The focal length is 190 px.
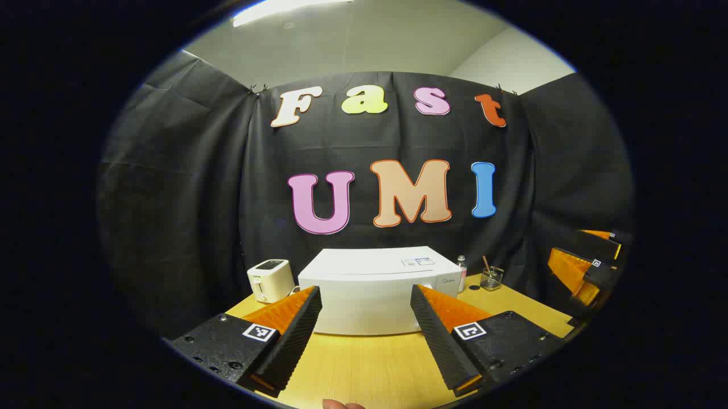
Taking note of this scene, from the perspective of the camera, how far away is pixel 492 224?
74.9 centimetres

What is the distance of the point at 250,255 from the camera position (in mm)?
802

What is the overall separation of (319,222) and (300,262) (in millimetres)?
247

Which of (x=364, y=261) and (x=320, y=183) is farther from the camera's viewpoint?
(x=320, y=183)

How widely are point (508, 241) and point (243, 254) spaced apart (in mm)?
1448

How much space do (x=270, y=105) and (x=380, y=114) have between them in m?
0.660

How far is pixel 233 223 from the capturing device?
777 mm

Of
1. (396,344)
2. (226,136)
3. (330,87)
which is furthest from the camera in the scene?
(330,87)

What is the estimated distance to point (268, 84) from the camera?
2.718 feet

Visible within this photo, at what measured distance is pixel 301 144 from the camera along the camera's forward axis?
804mm

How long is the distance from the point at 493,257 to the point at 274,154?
1.278 m

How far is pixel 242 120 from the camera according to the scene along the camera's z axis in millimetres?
779

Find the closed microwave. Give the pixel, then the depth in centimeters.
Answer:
[378, 289], 37.1 centimeters

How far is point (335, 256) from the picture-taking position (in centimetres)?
55.0

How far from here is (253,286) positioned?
0.536 meters

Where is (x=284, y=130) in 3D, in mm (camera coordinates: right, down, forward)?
(-414, -465, 807)

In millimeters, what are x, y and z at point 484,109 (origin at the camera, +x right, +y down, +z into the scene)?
(711, -659, 738)
